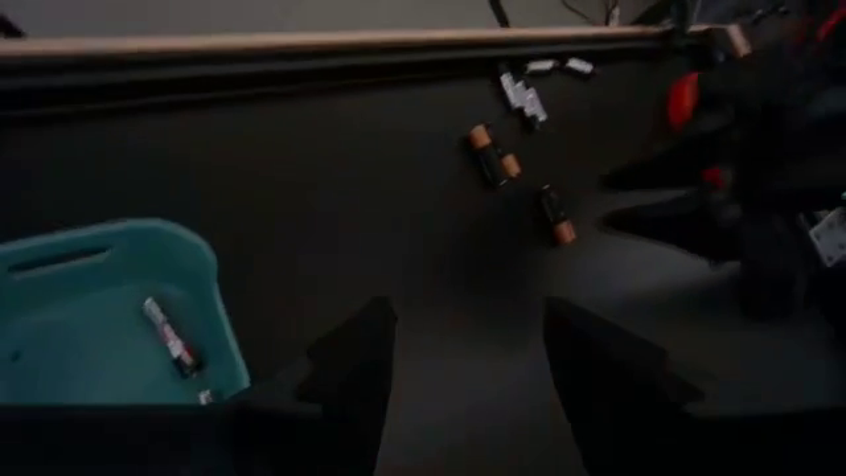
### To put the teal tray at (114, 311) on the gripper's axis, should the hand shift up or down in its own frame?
down

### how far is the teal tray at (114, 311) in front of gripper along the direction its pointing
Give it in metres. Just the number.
0.081

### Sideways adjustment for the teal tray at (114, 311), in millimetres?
158 to the left

